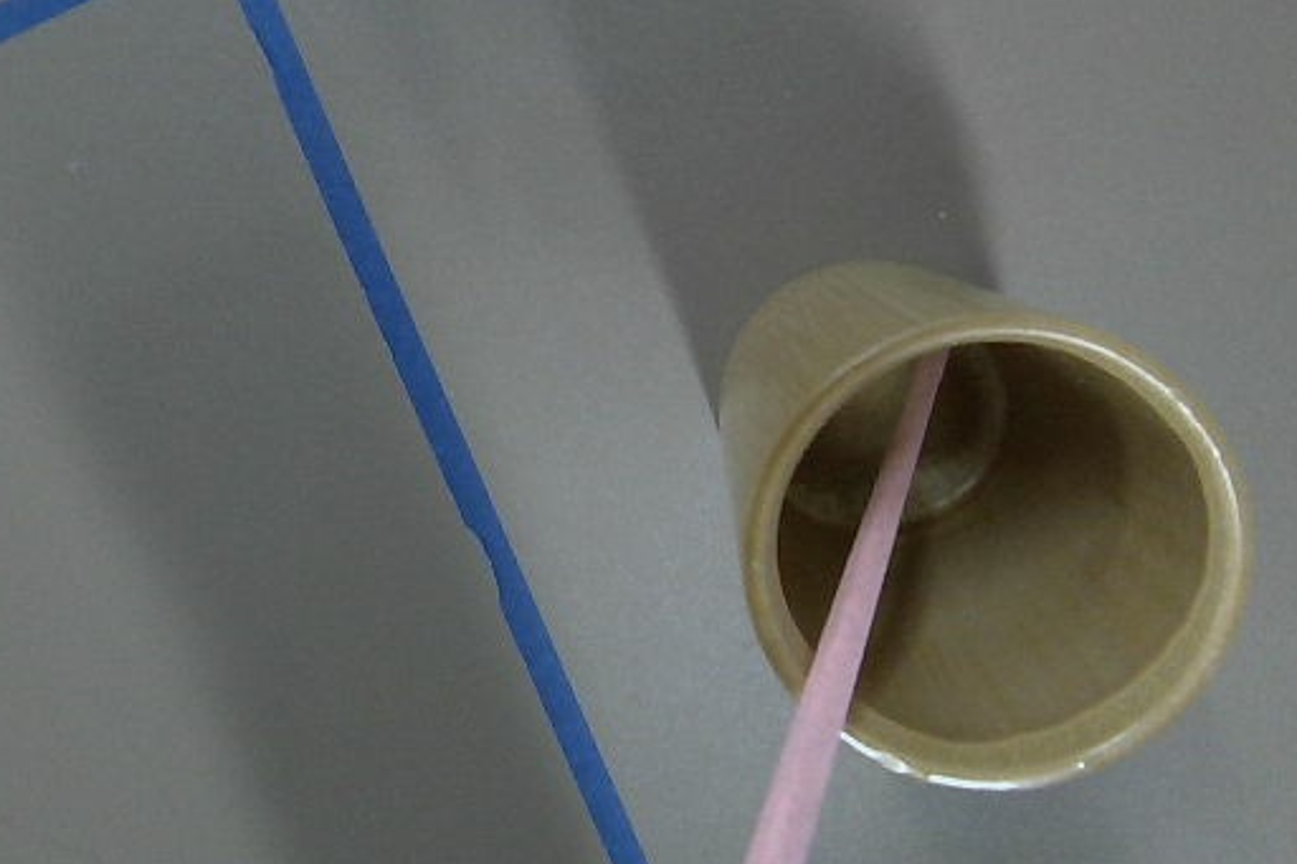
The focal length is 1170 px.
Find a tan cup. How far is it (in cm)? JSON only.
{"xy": [768, 401], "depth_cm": 22.0}
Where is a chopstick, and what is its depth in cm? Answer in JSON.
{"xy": [865, 589], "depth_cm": 21.3}
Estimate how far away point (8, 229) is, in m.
0.33
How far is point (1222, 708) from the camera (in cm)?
32.4
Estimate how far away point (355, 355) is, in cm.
33.0
